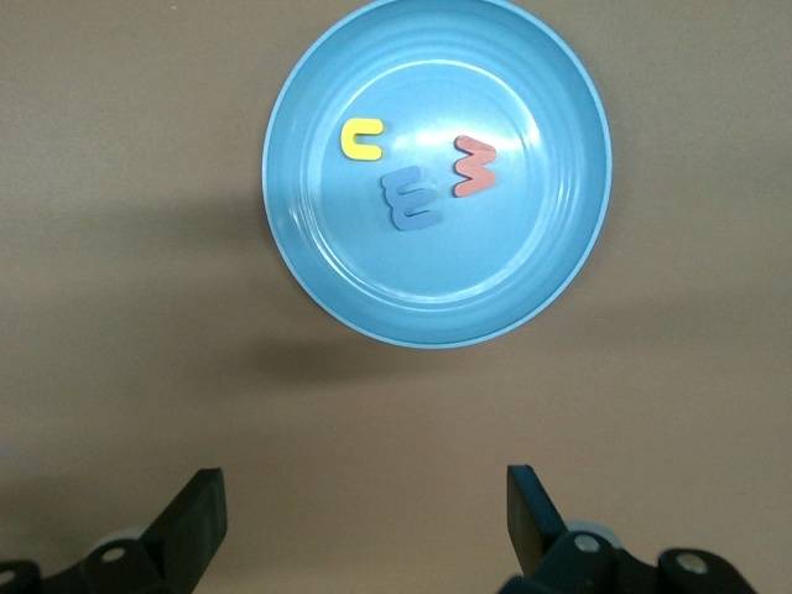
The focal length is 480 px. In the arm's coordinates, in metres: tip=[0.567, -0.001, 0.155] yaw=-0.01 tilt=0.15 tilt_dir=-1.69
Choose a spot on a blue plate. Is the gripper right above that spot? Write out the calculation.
Blue plate: at (418, 265)
Where the gripper would land: (381, 339)
Offset right in the image: about 0.024 m
Offset up in the image: about 0.043 m
Image right, in the arm's axes = (cos(yaw), sin(yaw)) = (cos(-0.01), sin(-0.01)) = (1.000, -0.010)
Image up, in the arm's axes = (-sin(yaw), cos(yaw)) = (0.010, 1.000)
Move = offset right * image right + offset up * image up = 0.024 * (1.000, -0.010) + 0.043 * (0.010, 1.000) = (0.024, 0.043) m
Goal = tip + move = (0.567, -0.001) + (0.024, 0.043) = (0.591, 0.042) m
Distance to move = sqrt(0.024^2 + 0.043^2) = 0.049 m
Lined up (within 0.02 m)? 0.049 >= 0.02, so no
